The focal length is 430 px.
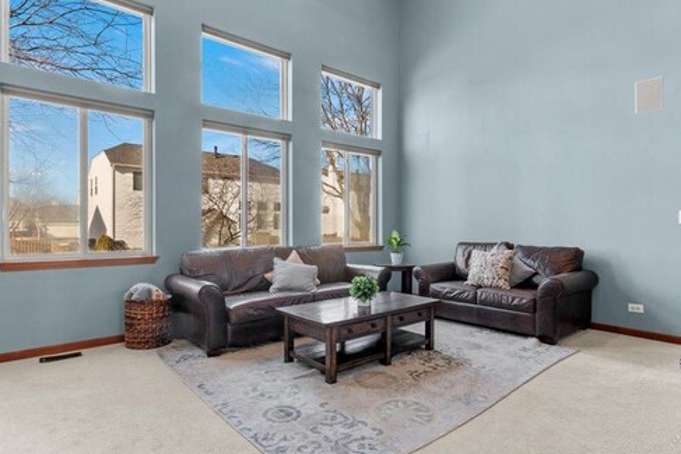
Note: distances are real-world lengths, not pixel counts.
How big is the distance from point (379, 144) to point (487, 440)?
16.5ft

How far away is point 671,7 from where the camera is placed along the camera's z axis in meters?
4.30

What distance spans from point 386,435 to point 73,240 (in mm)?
3417

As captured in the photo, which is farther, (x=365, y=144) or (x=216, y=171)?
(x=365, y=144)

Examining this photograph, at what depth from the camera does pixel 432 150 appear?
6.42 metres

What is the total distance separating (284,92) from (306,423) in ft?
14.2

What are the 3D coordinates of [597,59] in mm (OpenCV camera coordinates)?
(2832, -1849, 4780)

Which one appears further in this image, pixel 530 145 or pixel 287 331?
pixel 530 145

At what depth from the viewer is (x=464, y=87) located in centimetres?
599

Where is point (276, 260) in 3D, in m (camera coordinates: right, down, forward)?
(-0.71, 0.37, 4.73)

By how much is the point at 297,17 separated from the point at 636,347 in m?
5.36

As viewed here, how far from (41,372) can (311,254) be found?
9.26 ft

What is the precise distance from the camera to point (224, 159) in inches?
200

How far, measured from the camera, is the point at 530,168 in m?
5.32

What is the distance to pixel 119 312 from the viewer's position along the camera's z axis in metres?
4.17

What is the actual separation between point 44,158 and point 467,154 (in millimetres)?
4927

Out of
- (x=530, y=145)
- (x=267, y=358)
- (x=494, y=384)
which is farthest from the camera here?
(x=530, y=145)

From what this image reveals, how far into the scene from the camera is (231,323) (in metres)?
3.75

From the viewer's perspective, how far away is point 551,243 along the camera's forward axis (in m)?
5.14

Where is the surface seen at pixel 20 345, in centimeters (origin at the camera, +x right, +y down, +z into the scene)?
(-275, 102, 366)

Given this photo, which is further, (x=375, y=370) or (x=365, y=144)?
(x=365, y=144)

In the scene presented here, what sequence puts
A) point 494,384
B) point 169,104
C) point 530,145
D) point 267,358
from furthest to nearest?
point 530,145 > point 169,104 > point 267,358 > point 494,384

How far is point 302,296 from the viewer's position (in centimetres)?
428
